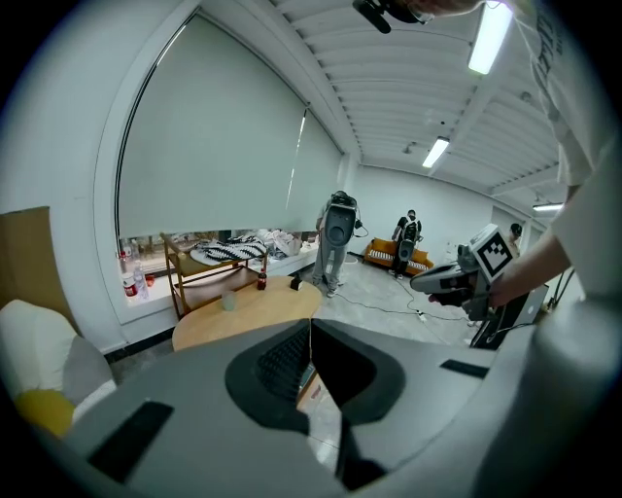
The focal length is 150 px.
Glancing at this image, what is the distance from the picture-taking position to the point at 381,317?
63.85 inches

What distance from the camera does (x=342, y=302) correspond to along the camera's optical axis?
1.83 meters

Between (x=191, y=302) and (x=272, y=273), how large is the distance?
1.07 meters

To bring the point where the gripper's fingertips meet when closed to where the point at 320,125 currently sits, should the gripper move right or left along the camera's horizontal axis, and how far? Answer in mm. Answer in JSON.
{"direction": "right", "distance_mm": 157}

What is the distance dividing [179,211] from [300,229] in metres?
1.79

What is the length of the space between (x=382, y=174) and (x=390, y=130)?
1601 mm

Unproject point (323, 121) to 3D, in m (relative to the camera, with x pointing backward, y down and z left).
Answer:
(-1.985, -2.131, -0.214)

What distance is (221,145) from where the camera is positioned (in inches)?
37.07

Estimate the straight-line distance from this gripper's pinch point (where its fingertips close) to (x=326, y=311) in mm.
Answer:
1636

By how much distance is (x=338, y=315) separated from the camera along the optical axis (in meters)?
1.56

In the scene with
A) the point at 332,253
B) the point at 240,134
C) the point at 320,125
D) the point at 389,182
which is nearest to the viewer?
the point at 240,134

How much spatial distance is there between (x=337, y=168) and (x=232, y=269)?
3.06 metres

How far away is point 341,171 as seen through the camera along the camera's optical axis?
10.484 feet

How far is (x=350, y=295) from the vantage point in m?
2.05

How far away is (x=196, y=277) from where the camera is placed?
3.035ft

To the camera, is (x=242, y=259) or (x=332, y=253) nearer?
(x=242, y=259)

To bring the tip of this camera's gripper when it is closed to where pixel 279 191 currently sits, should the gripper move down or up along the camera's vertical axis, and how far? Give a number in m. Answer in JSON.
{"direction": "up", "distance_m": 0.776}

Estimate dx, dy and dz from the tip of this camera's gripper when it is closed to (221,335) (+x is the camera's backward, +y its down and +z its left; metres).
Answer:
(-0.450, 0.343, 0.418)

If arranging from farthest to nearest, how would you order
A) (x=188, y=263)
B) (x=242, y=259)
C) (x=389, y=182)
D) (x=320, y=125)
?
(x=389, y=182)
(x=320, y=125)
(x=242, y=259)
(x=188, y=263)

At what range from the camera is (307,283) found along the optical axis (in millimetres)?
1237

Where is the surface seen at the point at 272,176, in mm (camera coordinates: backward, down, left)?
(-1557, -832, 431)

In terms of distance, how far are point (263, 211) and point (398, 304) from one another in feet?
7.54

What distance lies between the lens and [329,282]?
1.89m

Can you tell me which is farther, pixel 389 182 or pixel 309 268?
pixel 389 182

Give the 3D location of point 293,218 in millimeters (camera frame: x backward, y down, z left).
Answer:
(-2188, -466, 246)

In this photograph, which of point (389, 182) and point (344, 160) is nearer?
point (344, 160)

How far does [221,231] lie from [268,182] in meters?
0.75
